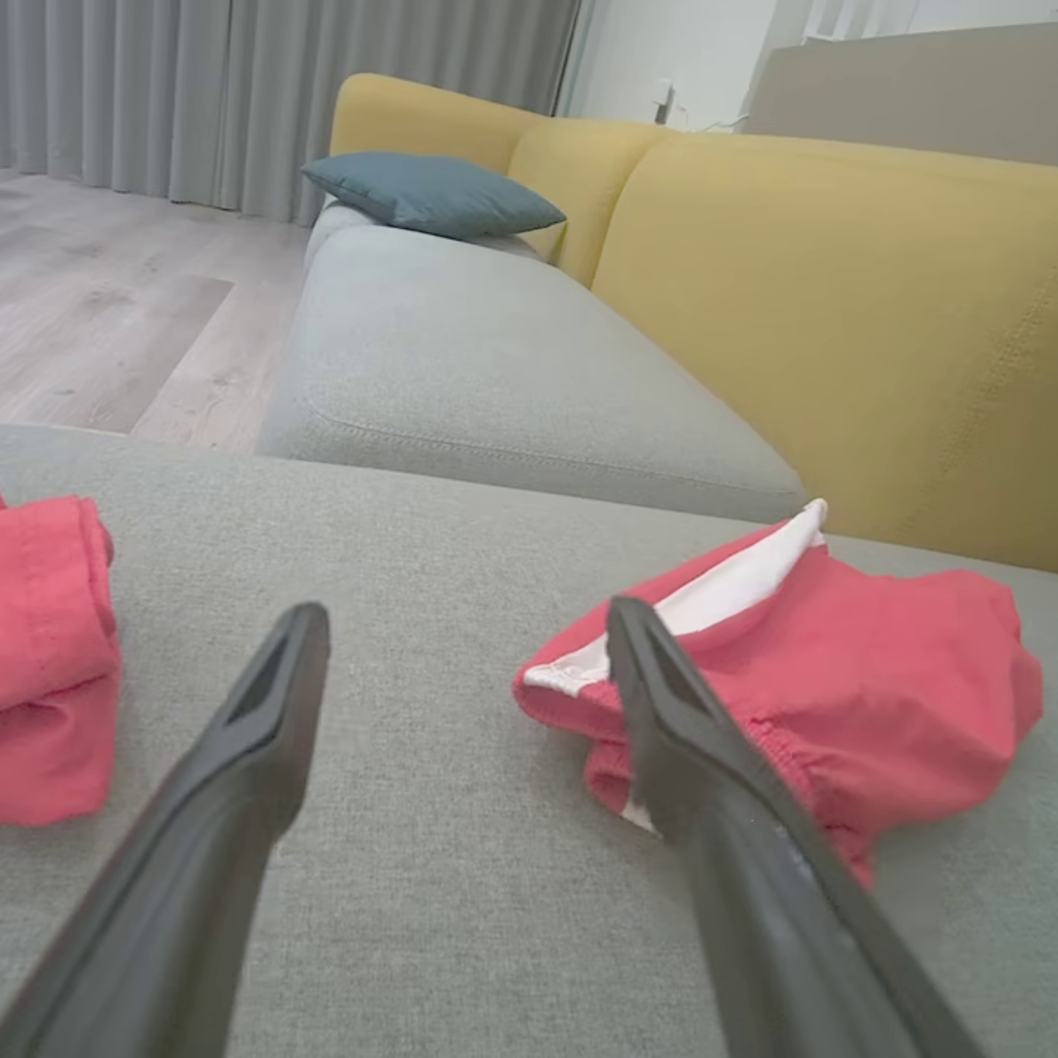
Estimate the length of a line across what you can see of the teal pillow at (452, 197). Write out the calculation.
Actual size ≈ 64.8 cm
Opposite edges: (303, 170), (564, 218)
Apparent size = √((564 − 303)² + (218 − 170)²) = 265 px
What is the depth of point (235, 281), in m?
2.288
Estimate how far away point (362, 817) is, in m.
0.230
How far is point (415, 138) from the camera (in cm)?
256.2
